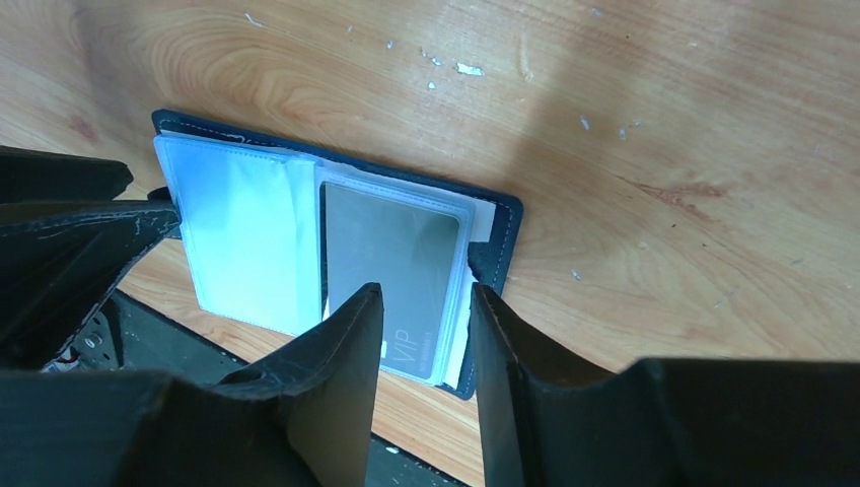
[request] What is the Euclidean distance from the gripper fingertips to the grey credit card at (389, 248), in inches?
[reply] 1 inch
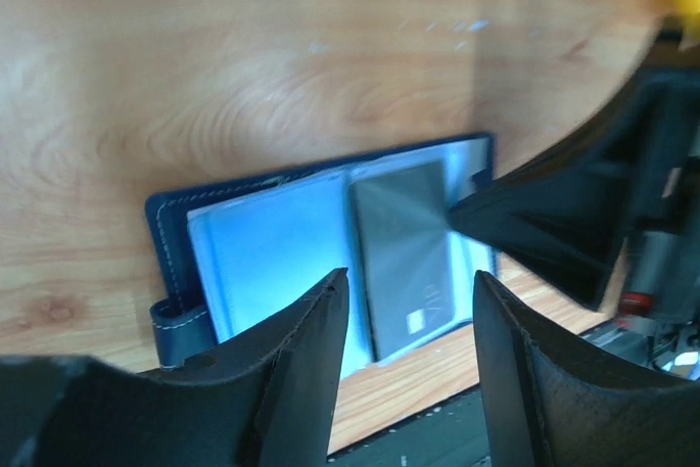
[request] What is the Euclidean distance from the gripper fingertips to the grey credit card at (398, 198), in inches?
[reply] 2 inches
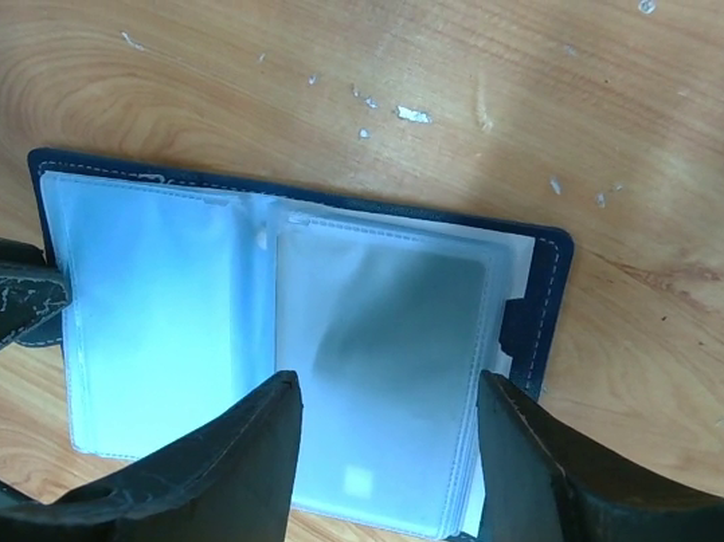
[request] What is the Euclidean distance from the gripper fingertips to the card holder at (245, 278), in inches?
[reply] 2 inches
